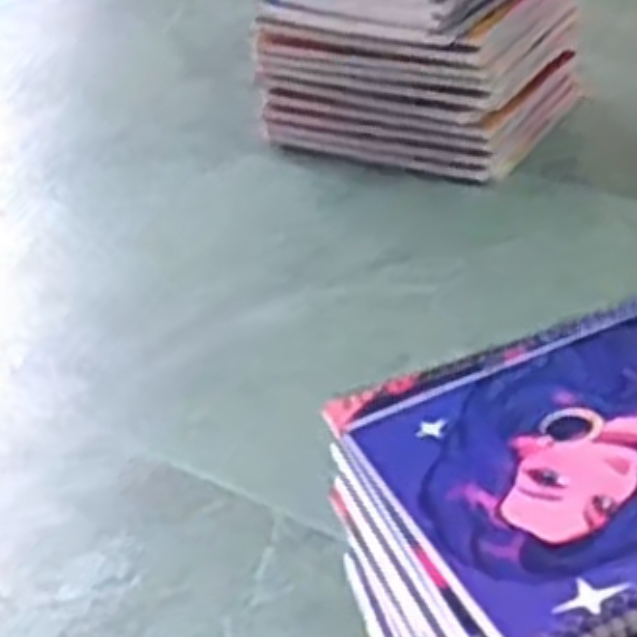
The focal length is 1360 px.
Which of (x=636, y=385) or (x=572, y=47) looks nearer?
(x=636, y=385)

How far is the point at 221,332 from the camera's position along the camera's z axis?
2.859 feet

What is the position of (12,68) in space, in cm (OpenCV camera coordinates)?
(-32.3, -26.4, 144.8)

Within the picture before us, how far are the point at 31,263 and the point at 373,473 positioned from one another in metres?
0.514

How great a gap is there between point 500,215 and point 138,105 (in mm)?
397

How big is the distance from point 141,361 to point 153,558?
0.581 feet

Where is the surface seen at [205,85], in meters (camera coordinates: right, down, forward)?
(-0.097, -0.199, 1.166)

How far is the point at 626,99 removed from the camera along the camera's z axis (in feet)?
3.482

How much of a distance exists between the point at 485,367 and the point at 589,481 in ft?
0.293

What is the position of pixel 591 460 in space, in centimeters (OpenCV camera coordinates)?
(10.7, 5.6, 53.8)

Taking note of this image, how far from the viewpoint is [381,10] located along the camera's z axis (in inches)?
36.70

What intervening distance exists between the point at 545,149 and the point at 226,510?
0.398m

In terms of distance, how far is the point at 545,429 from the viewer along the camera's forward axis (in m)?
0.554

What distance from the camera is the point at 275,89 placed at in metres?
1.040

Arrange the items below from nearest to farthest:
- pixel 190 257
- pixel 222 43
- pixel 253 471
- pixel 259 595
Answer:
pixel 259 595 → pixel 253 471 → pixel 190 257 → pixel 222 43

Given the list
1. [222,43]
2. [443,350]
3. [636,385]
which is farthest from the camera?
[222,43]

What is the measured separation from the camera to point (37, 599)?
687mm

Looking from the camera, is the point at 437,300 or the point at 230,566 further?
the point at 437,300

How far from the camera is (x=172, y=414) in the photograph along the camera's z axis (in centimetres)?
80.4

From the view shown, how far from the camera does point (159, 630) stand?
2.162 feet

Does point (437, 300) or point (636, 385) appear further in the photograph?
point (437, 300)

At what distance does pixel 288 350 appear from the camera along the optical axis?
841 mm

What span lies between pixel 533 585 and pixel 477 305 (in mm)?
365
